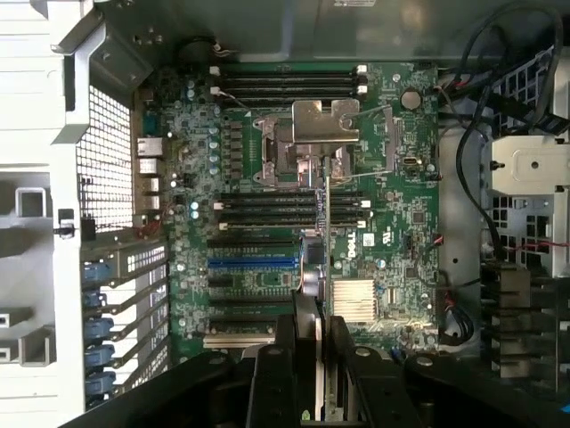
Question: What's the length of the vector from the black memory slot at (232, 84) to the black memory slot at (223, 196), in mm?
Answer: about 115 millimeters

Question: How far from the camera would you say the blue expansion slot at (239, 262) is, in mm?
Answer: about 364 millimeters

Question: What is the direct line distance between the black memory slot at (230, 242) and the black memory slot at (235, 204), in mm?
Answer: about 39 millimeters

